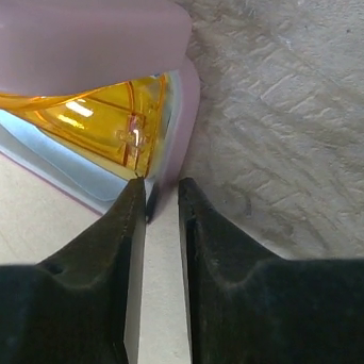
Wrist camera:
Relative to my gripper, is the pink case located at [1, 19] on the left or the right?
left

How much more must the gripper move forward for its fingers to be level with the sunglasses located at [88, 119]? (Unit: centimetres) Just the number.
2.4

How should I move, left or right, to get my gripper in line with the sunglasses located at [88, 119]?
left

